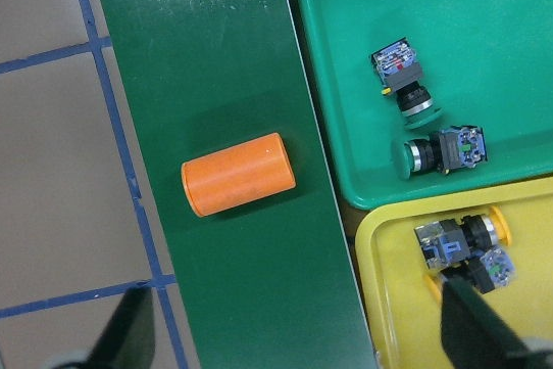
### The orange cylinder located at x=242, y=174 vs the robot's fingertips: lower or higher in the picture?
higher

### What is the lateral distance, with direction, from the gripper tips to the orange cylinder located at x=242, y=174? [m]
left: 0.026 m

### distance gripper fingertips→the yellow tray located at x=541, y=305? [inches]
16.6 in

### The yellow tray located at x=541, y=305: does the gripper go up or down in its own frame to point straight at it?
down

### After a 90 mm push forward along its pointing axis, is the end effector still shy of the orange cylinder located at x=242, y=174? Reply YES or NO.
YES

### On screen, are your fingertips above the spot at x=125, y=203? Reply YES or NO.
NO

